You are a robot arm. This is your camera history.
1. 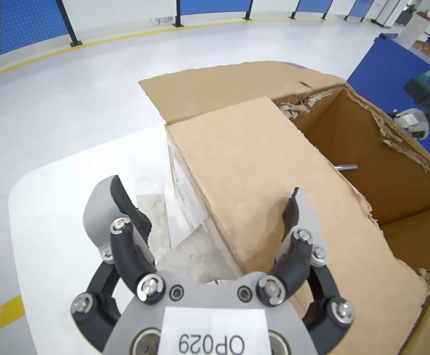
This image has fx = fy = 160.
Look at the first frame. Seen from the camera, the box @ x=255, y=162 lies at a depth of 11.7 cm.
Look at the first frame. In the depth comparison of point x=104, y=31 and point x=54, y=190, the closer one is point x=54, y=190.
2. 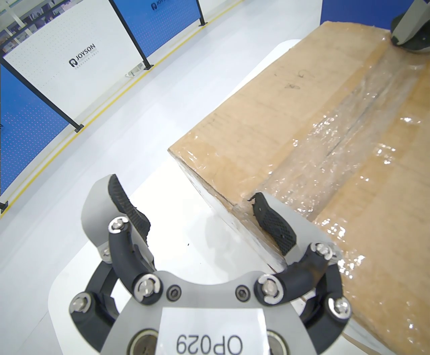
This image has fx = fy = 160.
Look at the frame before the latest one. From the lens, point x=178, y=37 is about 204.6 cm away.
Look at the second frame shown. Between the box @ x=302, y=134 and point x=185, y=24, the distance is 355.2 cm.
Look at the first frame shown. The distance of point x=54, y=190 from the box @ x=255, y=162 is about 33.7 cm.
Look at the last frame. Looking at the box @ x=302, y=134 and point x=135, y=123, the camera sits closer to the box @ x=302, y=134.
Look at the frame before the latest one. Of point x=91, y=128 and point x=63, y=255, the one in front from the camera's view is point x=63, y=255.
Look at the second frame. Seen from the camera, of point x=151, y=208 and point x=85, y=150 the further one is point x=85, y=150.
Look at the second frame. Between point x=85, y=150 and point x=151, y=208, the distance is 201.9 cm.
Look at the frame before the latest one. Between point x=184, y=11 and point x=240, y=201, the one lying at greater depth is point x=184, y=11.
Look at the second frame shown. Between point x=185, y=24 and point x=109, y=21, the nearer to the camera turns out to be point x=109, y=21.
